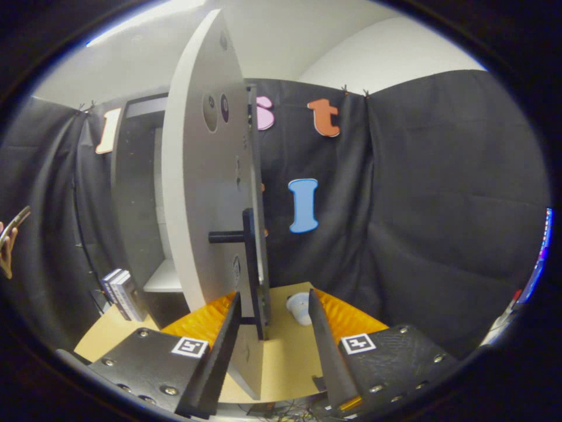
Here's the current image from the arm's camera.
The white shelf @ 164,280 and the tall grey cabinet @ 136,194 sit about 31 cm from each other.
The light wooden counter @ 285,357 and the point at 369,274 sit about 81 cm from each other.
The point at 316,138 and the point at 317,235 sit about 60 cm from each other.
The point at 185,282 and the point at 363,136 sit about 117 cm from each other.
The point at 181,266 and the point at 161,210 sit about 65 cm from each other.
Comparing the point at 369,274 and the tall grey cabinet @ 136,194, the smaller distance from the camera belongs to the tall grey cabinet @ 136,194.
Along the camera's viewing axis, the white shelf @ 164,280 is 45 cm out.
In this photo, of the light wooden counter @ 285,357 and the point at 181,266, the one closer to the camera is the point at 181,266.
